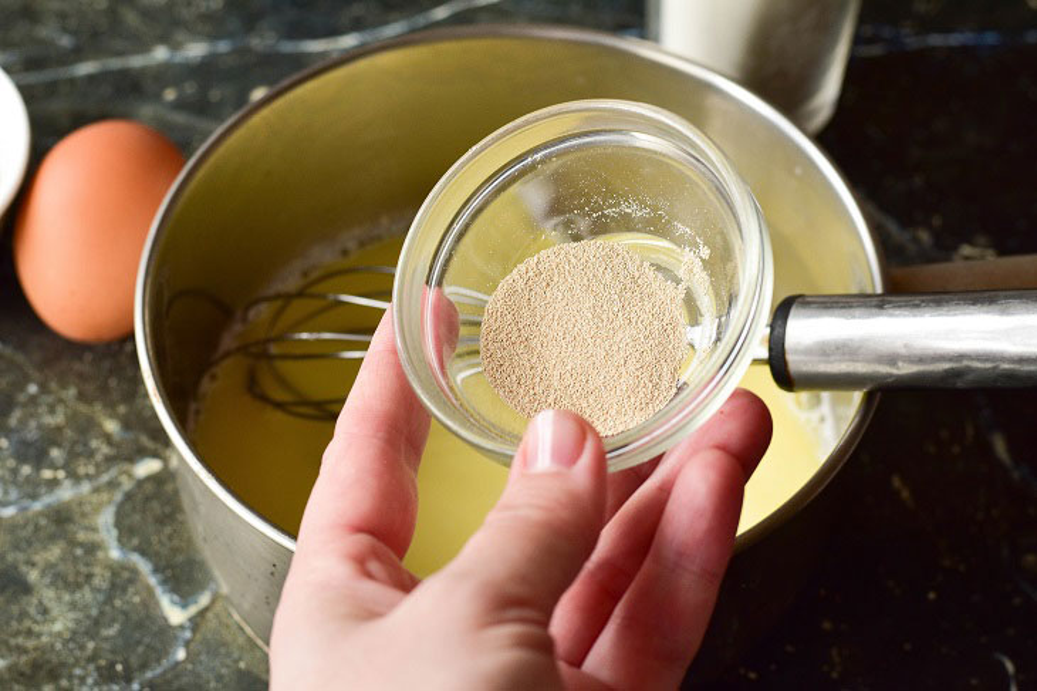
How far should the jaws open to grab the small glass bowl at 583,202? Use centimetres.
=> 7.6 centimetres.
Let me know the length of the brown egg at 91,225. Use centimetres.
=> 5.3 centimetres.
